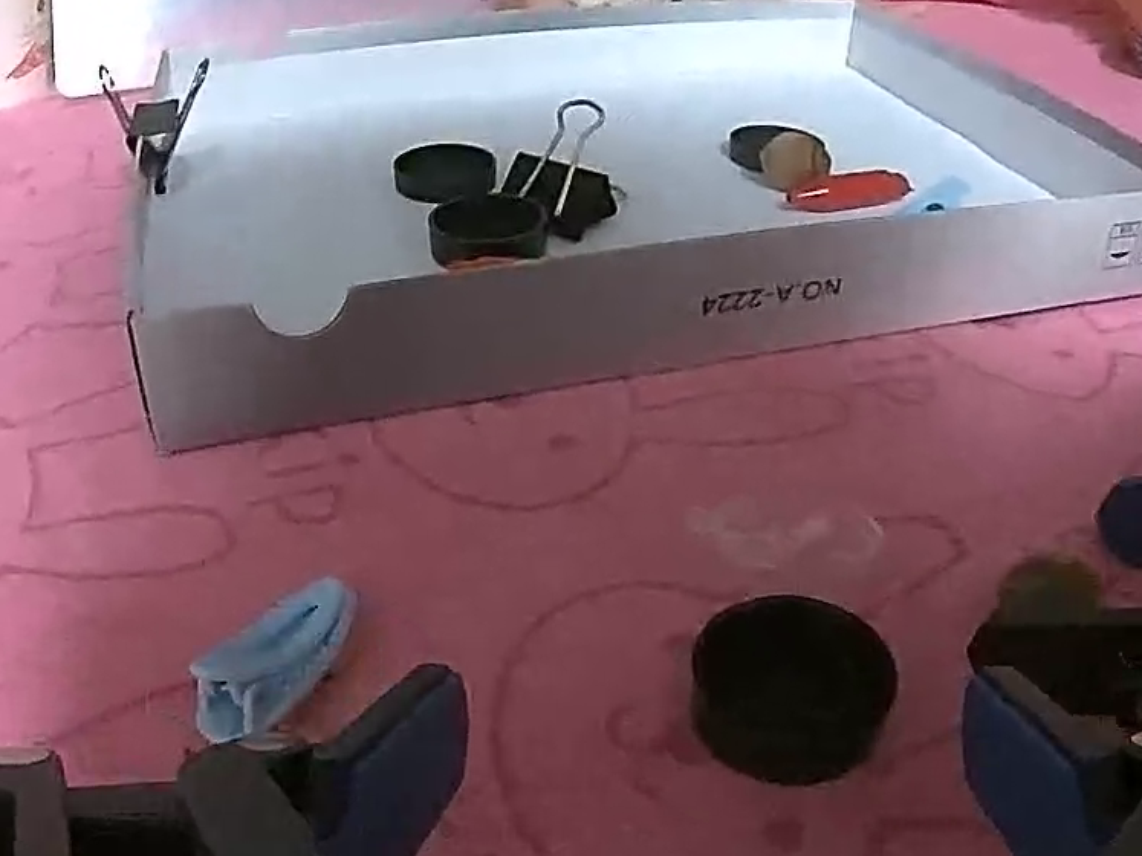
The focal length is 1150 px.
To pick up the round black cap at (794, 677), how wide is it across, in inches? 1.3
How far do you reckon the black binder clip at (149, 126) is from the round black cap at (794, 677), in inches? 10.1
